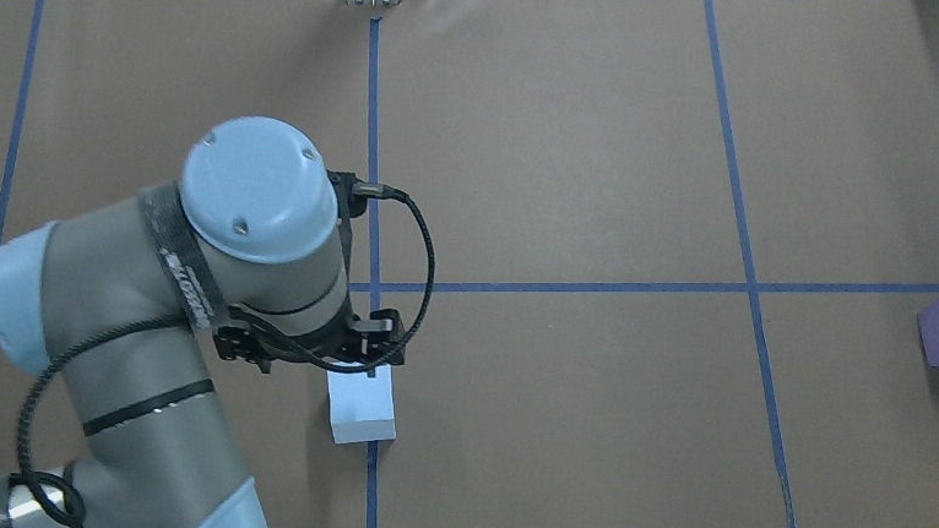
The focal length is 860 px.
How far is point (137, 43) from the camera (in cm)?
101.4
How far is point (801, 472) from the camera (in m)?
0.829
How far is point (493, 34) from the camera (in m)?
1.021
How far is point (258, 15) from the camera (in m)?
1.027
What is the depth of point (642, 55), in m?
1.015
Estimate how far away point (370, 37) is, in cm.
101.8
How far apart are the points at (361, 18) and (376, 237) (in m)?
0.297
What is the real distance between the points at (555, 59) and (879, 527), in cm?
62.0
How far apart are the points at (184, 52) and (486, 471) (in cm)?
60.7
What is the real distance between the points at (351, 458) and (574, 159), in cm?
42.8
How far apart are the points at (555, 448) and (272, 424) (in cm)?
27.9
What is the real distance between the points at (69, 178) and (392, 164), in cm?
35.5
